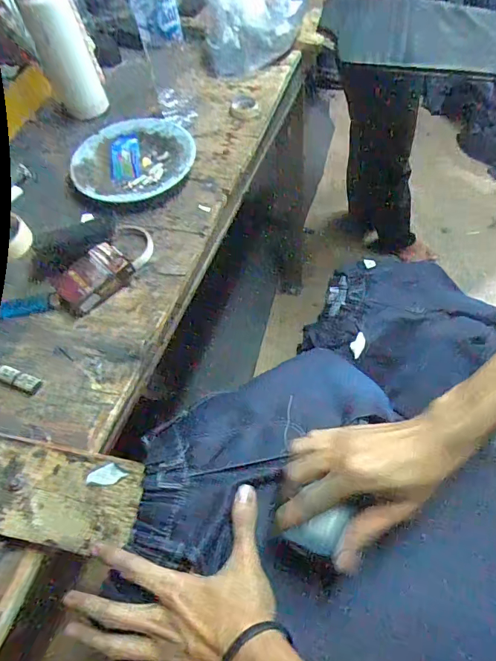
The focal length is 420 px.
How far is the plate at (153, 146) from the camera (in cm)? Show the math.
Opposite edges: (68, 173), (197, 152)
Real size ≈ 20.6 cm
Apparent size = √((197 − 68)² + (173 − 152)²) = 131 px
Depth = focal length × real size / apparent size = 420 × 20.6 / 131 = 66.0 cm
